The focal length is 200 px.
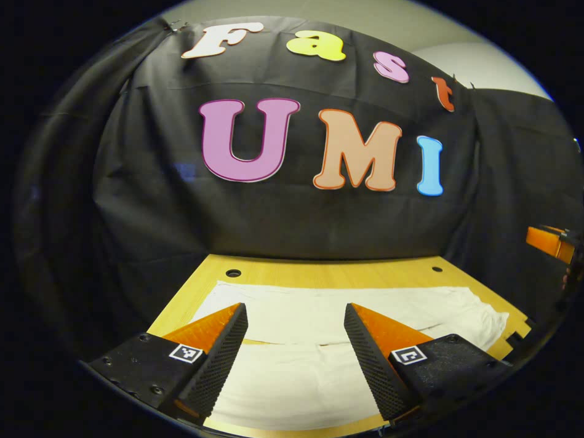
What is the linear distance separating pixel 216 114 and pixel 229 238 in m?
0.485

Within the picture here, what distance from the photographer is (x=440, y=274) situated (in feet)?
1.782

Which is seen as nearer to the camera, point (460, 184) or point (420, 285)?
point (420, 285)

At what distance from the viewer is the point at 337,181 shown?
60.9cm

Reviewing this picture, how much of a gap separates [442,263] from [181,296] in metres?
0.942

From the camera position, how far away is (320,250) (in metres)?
0.692

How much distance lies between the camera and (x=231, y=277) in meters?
0.554

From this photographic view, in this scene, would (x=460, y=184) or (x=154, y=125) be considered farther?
(x=460, y=184)

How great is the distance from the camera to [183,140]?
1.768 ft

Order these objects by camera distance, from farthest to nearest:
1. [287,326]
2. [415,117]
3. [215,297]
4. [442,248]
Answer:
[442,248] > [415,117] > [215,297] > [287,326]

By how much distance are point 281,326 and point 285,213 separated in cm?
40.3

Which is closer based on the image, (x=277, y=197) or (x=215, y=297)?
(x=215, y=297)

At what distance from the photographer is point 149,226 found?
0.590 metres

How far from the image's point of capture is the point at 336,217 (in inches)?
26.02

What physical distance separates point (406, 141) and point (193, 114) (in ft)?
2.478

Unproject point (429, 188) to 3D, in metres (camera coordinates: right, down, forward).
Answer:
(0.527, -0.136, 0.614)

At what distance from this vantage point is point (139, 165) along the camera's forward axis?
52.1 cm

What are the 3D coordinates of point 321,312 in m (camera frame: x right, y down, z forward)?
(0.068, 0.252, 0.413)

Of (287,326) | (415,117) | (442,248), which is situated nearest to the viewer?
(287,326)

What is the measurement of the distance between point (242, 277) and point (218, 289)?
9.2cm

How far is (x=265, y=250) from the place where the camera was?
2.247 feet

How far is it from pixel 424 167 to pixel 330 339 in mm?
709

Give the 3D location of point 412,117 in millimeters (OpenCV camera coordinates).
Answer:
(456, -448, 560)
